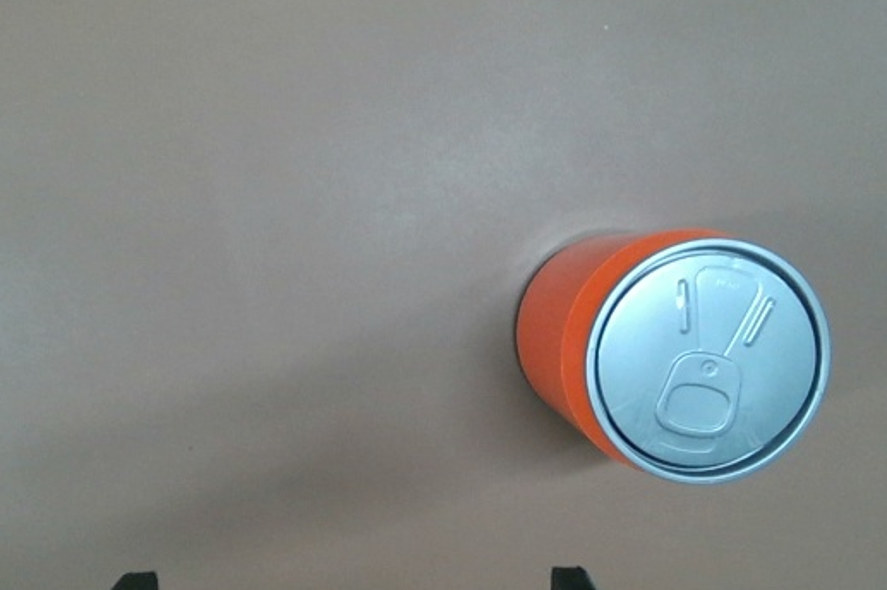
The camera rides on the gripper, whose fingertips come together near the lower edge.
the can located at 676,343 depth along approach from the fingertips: 28 cm
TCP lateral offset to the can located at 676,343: 20 cm right
